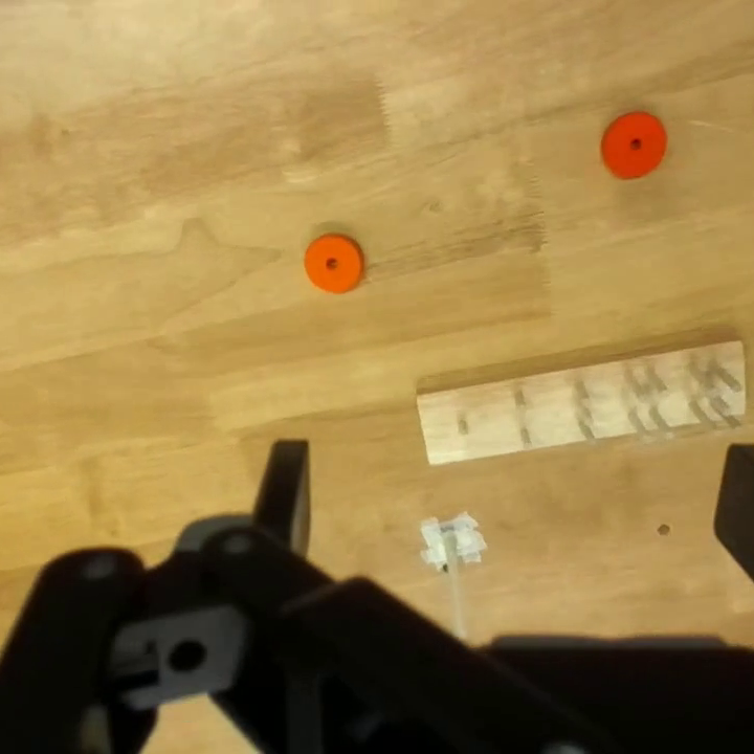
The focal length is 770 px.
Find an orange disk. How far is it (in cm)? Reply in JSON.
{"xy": [634, 142], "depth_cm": 46.7}
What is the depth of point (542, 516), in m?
0.561
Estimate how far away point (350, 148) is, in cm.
47.6
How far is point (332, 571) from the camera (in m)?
0.584
